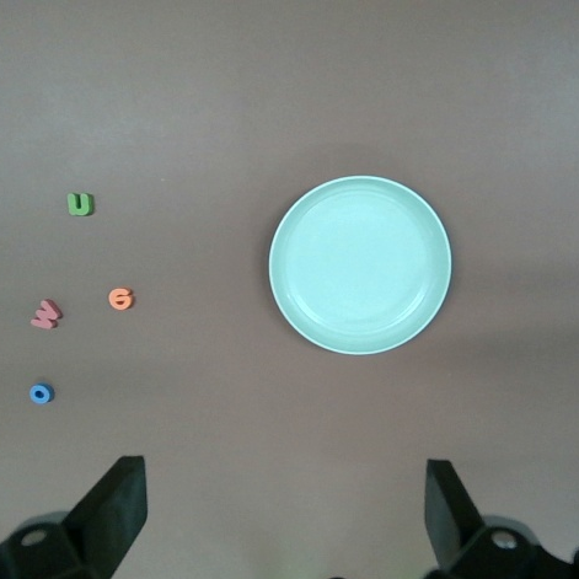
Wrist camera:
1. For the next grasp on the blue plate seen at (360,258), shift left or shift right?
For the blue plate seen at (360,258), it's right.
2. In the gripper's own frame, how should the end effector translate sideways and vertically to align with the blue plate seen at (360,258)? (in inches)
It's 2.3 inches right and 2.3 inches up in the gripper's frame.
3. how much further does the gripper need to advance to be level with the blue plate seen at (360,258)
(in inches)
About 15.0 inches along the axis.
